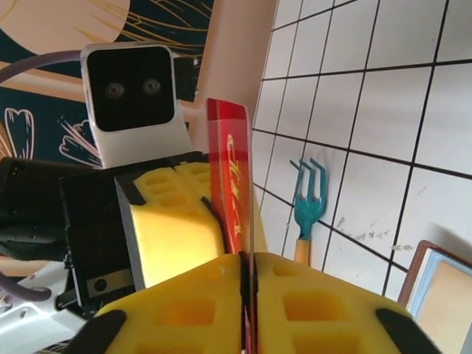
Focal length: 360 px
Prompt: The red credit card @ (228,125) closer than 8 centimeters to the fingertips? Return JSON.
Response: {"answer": true}

